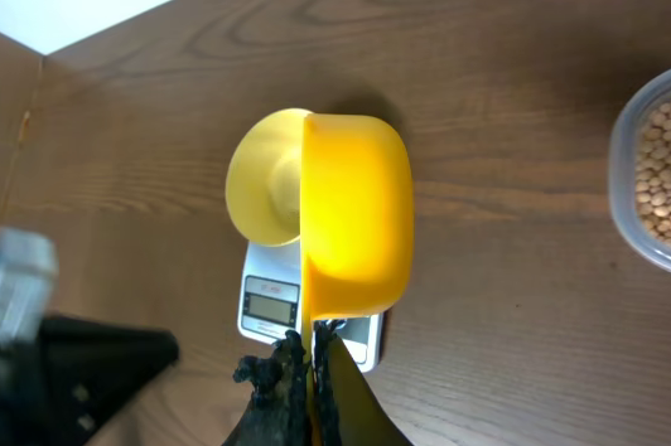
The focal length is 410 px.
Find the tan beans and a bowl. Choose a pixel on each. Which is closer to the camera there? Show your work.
Tan beans: at (669, 156), depth ~ 22.2 cm
Bowl: at (264, 187), depth ~ 39.4 cm
Comparison: 22.2 < 39.4
Closer: tan beans
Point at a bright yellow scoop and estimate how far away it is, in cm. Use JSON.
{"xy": [358, 213], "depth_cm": 9.3}
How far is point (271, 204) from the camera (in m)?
0.392
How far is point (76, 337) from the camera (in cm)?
23.3
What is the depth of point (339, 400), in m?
0.067
